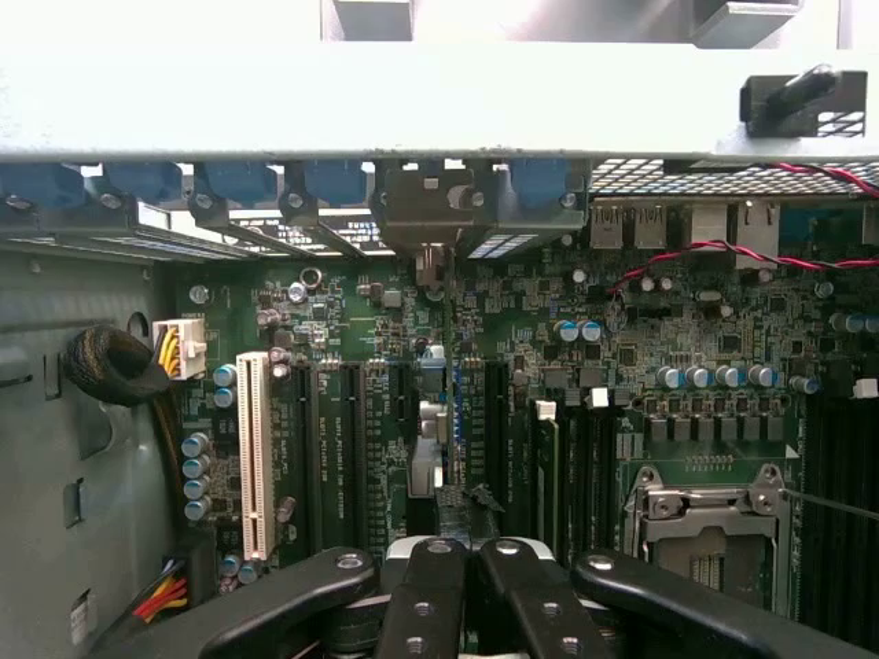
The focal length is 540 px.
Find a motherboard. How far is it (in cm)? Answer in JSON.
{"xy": [596, 405], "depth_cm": 21.8}
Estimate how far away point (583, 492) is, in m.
0.24
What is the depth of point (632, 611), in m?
0.09
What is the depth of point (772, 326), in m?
0.24
